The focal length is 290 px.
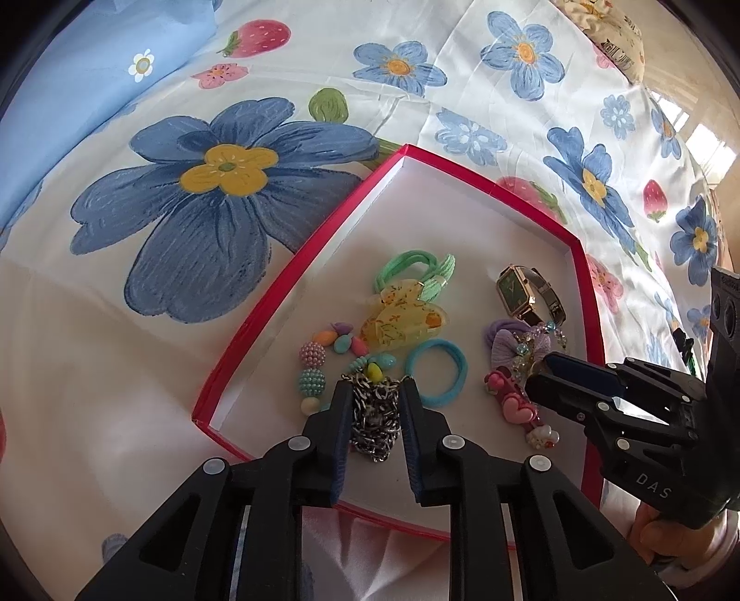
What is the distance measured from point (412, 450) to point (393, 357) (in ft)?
0.23

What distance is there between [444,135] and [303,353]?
0.34 metres

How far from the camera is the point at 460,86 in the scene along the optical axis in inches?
13.01

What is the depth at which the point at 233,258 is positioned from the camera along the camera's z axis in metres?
0.15

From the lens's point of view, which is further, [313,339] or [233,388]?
[313,339]

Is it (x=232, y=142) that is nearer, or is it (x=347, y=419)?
(x=347, y=419)

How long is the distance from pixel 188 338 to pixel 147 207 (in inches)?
4.76

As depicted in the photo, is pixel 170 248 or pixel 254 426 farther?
pixel 170 248

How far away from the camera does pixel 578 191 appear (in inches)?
14.78

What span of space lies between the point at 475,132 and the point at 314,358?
0.37 metres

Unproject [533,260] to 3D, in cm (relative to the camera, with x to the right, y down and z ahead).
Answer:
(14.9, -5.3, 23.4)

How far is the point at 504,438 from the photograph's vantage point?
0.14m

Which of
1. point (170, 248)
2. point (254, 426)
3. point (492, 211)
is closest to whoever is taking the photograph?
point (254, 426)

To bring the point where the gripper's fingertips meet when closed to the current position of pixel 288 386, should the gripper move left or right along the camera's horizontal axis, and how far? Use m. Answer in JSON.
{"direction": "left", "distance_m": 0.041}

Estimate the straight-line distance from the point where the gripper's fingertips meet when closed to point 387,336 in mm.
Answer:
26

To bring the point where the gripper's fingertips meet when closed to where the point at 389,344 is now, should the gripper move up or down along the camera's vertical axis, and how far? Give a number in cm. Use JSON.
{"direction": "up", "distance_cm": 2.1}

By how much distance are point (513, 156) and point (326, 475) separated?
44.0 centimetres

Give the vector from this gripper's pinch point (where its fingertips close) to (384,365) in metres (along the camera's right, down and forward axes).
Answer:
(0.005, -0.010, 0.013)

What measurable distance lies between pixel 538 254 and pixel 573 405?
0.17 m

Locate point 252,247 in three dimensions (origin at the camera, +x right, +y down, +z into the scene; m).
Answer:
(-0.075, -0.042, 0.160)

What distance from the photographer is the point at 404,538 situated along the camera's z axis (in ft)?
0.31

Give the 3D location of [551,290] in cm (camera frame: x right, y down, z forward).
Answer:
(15.0, -2.2, 20.7)

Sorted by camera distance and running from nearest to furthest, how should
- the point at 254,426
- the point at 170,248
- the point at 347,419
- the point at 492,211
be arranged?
the point at 347,419, the point at 254,426, the point at 170,248, the point at 492,211

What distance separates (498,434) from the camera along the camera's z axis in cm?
14.2

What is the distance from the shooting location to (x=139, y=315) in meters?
0.11

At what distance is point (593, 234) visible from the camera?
1.005ft

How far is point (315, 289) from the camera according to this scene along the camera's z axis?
0.16 m
